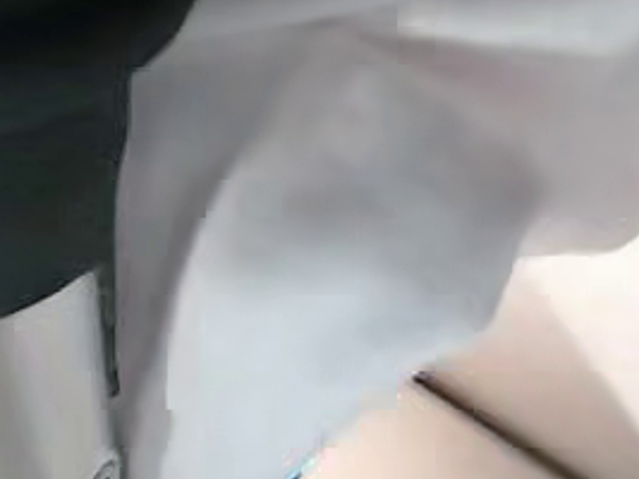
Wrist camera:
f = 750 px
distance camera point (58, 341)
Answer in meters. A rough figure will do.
It's 0.10 m away.
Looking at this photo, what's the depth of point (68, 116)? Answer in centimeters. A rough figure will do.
Close to 8 cm.
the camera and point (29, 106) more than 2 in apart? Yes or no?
Yes.
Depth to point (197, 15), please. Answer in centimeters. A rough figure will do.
Depth: 10 cm.
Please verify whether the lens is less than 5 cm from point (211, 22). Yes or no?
No.
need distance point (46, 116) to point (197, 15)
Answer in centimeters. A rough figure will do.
Somewhere around 3 cm.
